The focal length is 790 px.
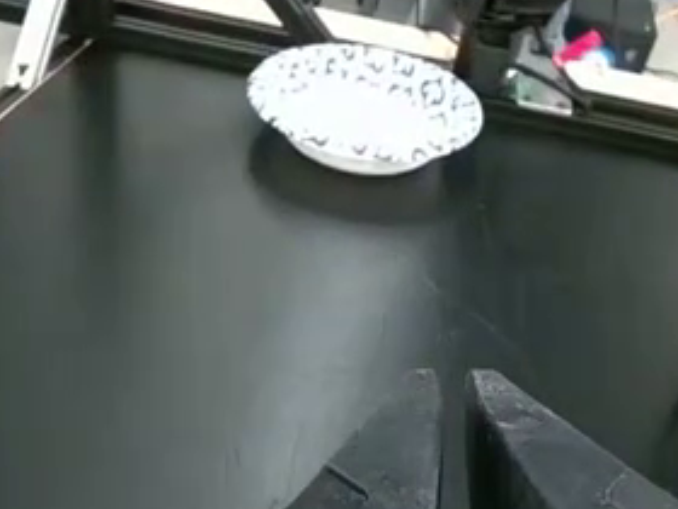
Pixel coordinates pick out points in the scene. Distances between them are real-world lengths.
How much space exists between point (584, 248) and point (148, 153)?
1.149 ft

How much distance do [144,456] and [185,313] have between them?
0.113 meters

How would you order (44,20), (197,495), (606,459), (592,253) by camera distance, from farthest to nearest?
(44,20) > (592,253) > (197,495) > (606,459)

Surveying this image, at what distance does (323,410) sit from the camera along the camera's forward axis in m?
0.438

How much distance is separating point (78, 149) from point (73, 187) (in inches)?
2.29

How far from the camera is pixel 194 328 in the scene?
483 mm

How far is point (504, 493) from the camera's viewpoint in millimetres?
83

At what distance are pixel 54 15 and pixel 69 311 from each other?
1.214 feet

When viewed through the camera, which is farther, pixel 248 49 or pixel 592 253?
pixel 248 49

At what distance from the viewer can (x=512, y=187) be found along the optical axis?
66.1 cm

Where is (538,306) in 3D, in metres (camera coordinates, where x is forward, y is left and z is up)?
(0.534, -0.137, -0.036)

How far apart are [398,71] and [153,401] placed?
42.2cm

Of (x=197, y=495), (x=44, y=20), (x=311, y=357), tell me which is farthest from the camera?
(x=44, y=20)

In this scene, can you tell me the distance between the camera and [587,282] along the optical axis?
1.852ft

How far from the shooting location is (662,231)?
0.633 metres

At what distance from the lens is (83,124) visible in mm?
673

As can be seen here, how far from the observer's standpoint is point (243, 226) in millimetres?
575

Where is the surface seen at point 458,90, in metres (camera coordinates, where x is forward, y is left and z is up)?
(0.703, -0.107, 0.144)

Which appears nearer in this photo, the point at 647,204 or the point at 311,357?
the point at 311,357

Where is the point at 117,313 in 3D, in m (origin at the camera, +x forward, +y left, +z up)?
(0.488, 0.133, -0.036)

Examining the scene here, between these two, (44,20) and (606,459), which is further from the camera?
(44,20)

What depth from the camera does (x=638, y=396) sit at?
472 millimetres

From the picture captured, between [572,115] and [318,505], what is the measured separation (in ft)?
2.434
